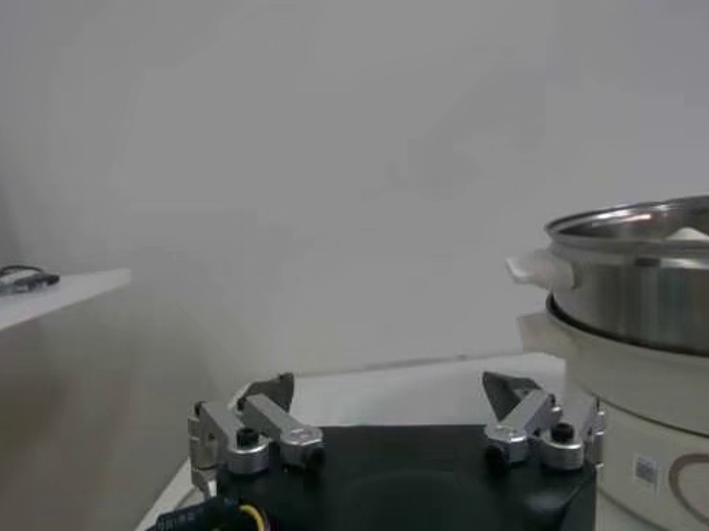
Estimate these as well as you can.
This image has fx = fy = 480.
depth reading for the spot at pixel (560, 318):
376 millimetres
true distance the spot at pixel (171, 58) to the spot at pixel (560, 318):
616 millimetres
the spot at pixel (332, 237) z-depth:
702 millimetres
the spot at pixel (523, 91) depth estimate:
648 millimetres
